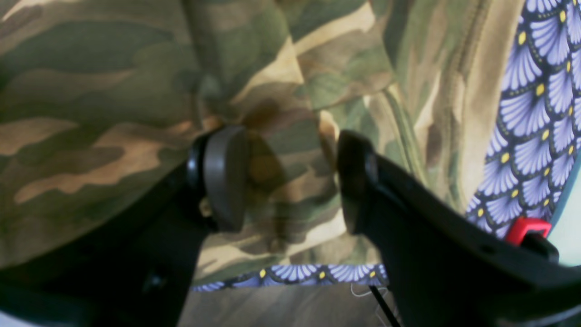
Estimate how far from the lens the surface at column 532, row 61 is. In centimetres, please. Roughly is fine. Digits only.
12
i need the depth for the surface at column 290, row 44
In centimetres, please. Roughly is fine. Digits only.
10
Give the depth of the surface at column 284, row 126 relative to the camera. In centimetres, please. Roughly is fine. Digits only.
11
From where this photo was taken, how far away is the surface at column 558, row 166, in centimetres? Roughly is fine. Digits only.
16
